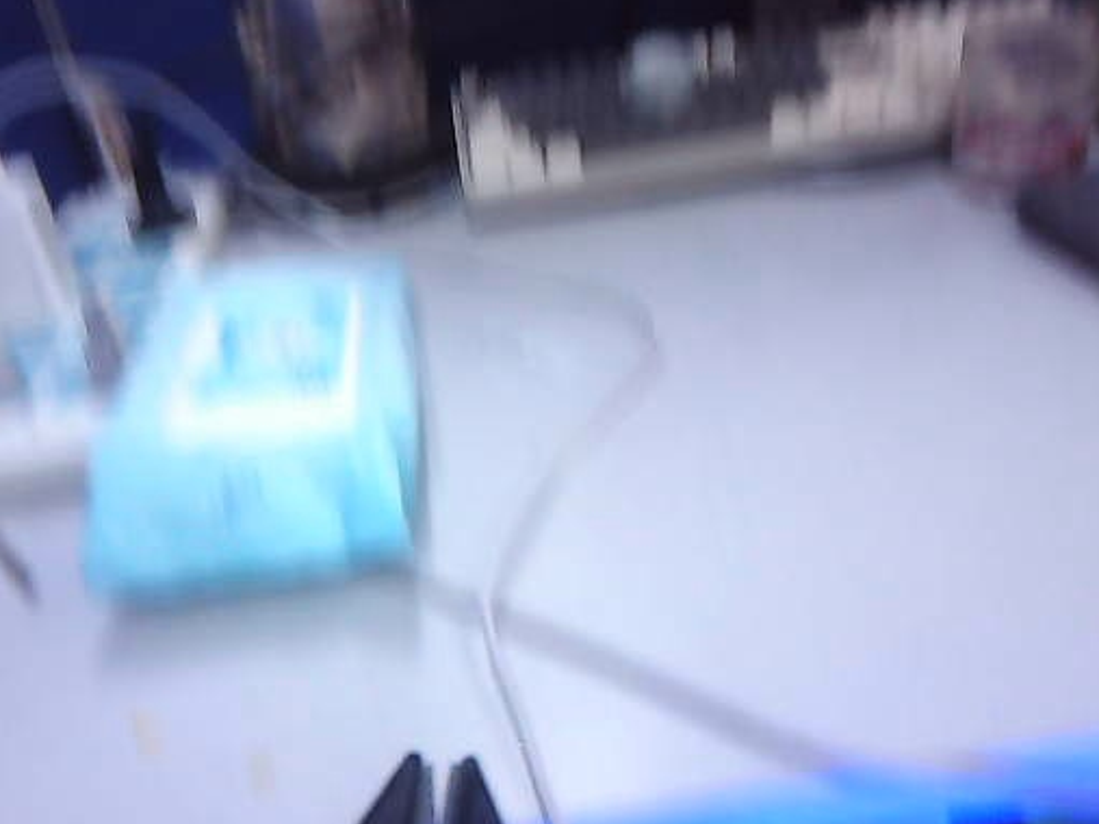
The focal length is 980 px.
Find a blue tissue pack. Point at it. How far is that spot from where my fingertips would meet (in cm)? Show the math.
Where the fingertips would meet: pixel (440, 770), depth ≈ 9.5 cm
Blue tissue pack: pixel (254, 460), depth ≈ 35.5 cm
Ahead = object depth - fingertip depth = 35.5 - 9.5 = 26.0 cm
Right of the fingertips ≈ -9.2 cm
Down from the fingertips ≈ -0.7 cm
Distance = sqrt(ahead^2 + right^2 + down^2) = sqrt(26.0^2 + (-9.2)^2 + (-0.7)^2) = 27.6 cm
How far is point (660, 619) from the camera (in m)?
0.339
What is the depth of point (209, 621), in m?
0.363
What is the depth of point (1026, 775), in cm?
27.8
